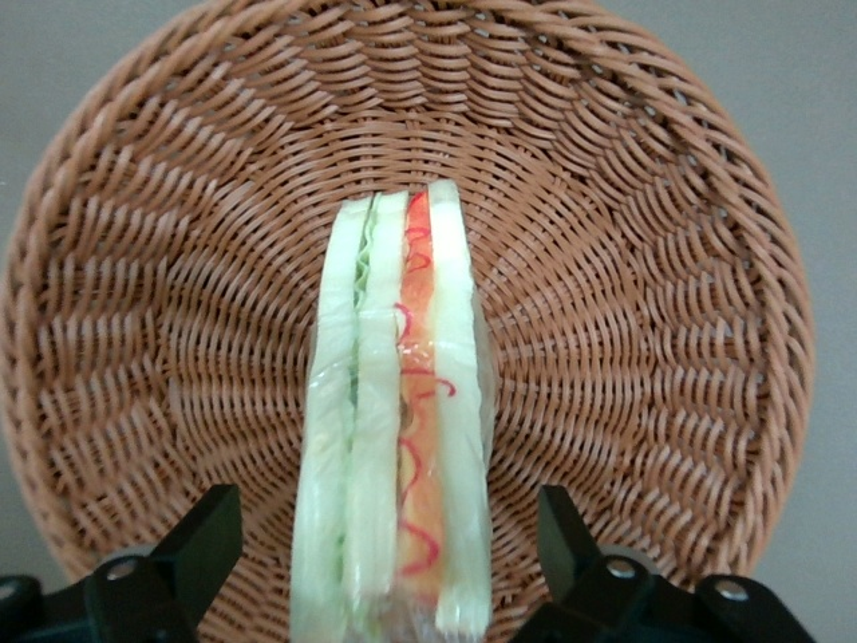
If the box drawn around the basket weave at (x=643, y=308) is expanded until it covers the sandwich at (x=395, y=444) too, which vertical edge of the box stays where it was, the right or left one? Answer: right
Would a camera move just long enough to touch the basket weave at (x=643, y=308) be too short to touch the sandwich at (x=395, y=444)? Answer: no
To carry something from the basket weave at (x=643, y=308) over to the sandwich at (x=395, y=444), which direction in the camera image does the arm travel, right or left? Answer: left
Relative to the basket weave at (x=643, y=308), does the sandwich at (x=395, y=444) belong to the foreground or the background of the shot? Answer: the foreground
